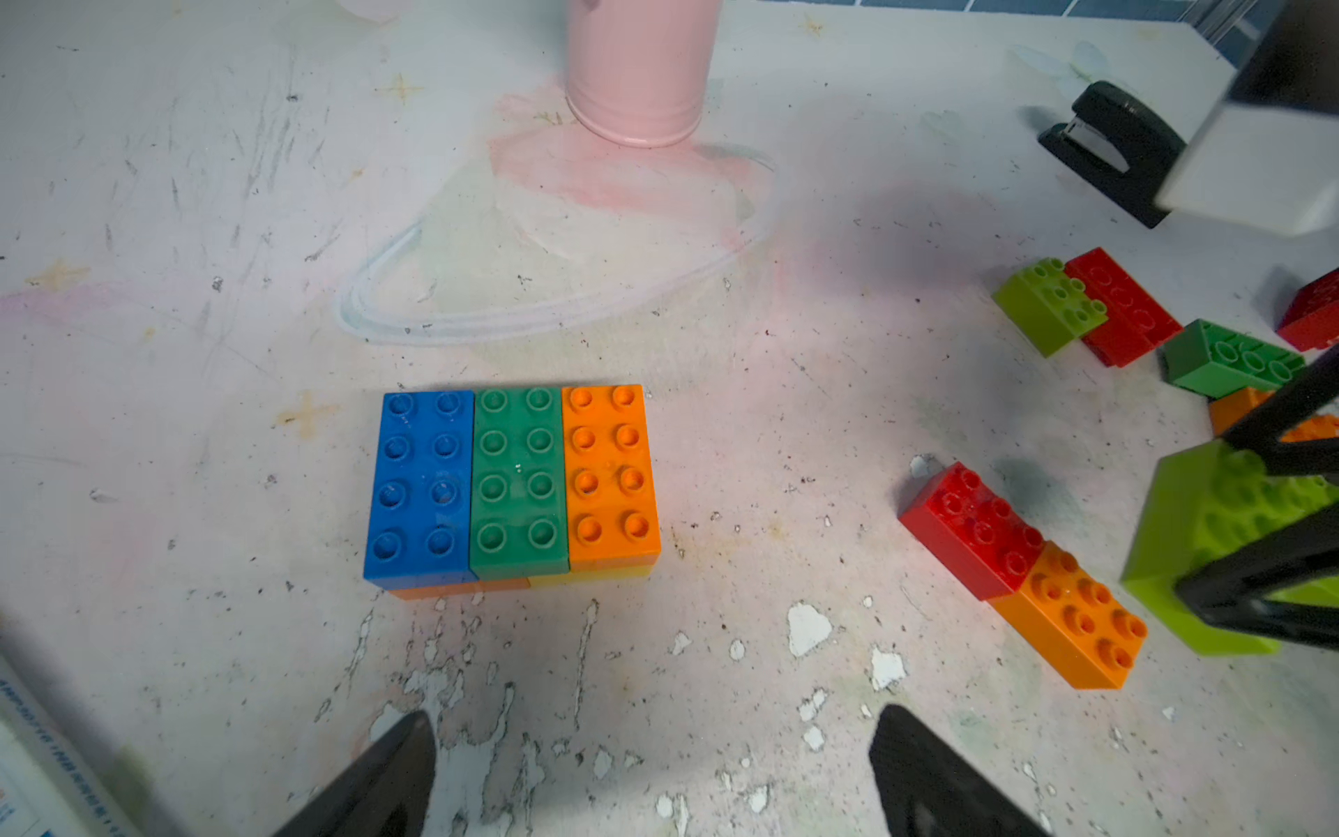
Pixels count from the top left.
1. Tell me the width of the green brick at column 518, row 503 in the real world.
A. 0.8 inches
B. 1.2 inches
B. 1.2 inches
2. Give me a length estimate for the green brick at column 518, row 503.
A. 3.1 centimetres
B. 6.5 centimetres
B. 6.5 centimetres
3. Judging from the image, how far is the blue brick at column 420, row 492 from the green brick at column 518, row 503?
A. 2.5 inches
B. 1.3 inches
B. 1.3 inches
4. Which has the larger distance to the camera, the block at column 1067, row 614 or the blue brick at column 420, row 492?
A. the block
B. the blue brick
A. the block
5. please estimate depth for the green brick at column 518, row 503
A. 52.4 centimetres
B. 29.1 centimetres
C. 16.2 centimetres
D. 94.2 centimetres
C. 16.2 centimetres
